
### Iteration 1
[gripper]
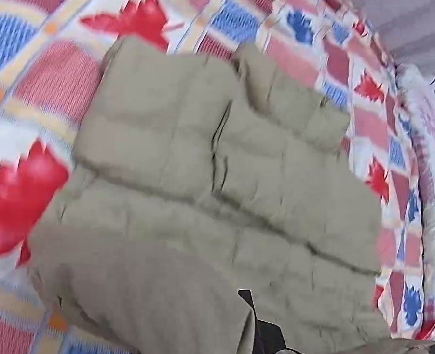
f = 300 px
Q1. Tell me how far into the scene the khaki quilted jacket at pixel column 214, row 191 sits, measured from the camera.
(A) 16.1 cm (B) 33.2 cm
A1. B


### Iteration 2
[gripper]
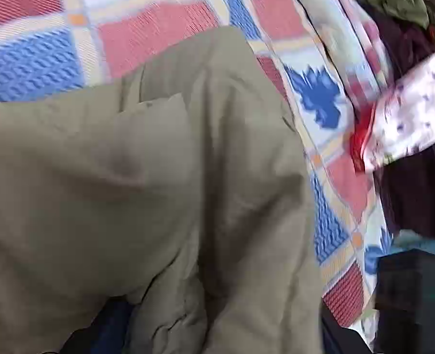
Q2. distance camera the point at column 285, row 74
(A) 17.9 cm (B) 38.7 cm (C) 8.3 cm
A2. B

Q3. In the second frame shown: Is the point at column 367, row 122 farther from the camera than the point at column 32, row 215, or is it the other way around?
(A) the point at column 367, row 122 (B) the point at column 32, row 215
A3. A


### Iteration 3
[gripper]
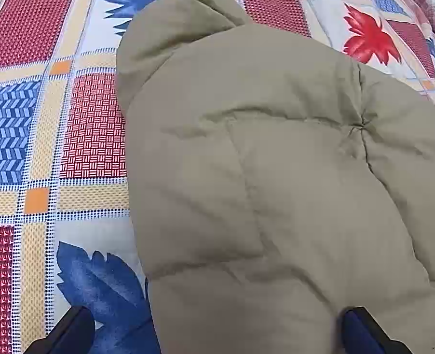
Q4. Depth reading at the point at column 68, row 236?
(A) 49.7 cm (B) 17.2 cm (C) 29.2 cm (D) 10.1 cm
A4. B

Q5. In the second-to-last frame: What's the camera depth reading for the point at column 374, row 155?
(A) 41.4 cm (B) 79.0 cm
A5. A

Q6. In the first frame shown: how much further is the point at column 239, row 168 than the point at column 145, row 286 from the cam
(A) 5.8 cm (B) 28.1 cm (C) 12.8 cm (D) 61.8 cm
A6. B

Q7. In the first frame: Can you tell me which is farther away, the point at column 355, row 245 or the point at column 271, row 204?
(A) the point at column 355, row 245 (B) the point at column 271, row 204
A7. A

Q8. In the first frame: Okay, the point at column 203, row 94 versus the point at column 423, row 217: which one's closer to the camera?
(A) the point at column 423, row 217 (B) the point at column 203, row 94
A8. B

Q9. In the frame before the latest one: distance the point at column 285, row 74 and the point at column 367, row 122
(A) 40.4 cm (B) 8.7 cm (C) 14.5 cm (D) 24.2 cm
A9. C

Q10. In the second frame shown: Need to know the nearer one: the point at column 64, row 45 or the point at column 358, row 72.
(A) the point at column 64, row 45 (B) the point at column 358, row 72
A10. A

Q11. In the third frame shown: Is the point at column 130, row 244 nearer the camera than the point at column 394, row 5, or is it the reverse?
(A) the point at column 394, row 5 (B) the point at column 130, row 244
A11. B

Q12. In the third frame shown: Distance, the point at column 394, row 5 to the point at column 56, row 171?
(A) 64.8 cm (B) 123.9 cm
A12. A

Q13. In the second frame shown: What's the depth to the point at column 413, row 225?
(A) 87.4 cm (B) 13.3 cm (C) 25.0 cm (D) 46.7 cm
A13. D

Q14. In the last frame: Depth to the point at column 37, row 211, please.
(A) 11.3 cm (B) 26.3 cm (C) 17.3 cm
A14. C

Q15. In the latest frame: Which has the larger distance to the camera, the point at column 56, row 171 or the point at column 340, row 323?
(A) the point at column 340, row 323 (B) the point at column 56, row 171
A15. B

